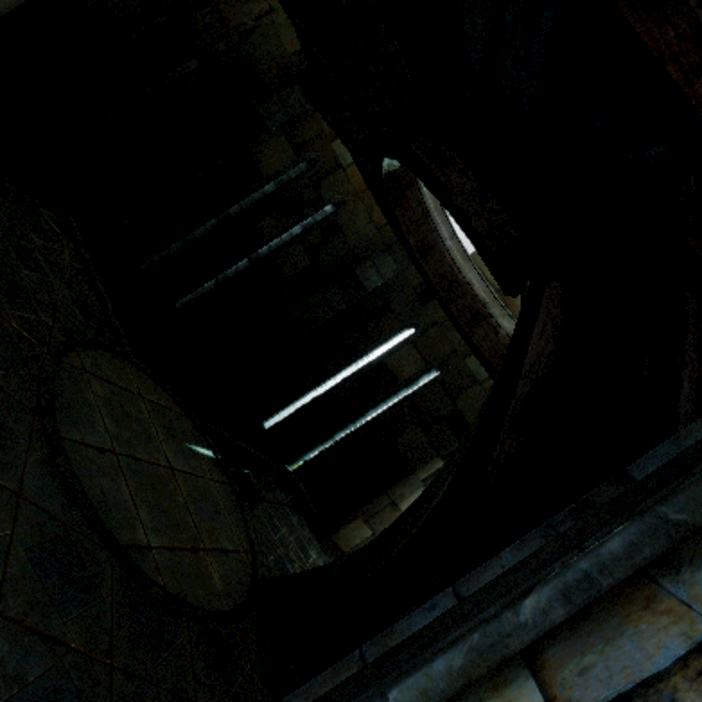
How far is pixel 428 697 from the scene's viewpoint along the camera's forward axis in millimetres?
1723

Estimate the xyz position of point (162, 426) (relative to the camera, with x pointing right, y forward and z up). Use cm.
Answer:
(-226, 717, -90)

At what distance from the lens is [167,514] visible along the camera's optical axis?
6.01 meters

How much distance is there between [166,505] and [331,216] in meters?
5.94

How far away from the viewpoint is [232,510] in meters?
7.59

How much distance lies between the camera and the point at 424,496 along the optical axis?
530 cm

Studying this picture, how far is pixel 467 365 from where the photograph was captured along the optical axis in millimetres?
10480

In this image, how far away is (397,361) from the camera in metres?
10.7

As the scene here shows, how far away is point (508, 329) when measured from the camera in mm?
7602

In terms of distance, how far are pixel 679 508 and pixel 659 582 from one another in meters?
0.24

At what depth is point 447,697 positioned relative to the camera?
5.69 ft

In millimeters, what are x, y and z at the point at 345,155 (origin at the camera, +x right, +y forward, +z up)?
(-56, 9751, 3378)

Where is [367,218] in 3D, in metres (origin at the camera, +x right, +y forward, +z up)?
(0.33, 10.37, 2.44)

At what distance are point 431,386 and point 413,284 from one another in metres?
1.95

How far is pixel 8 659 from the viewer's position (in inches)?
134
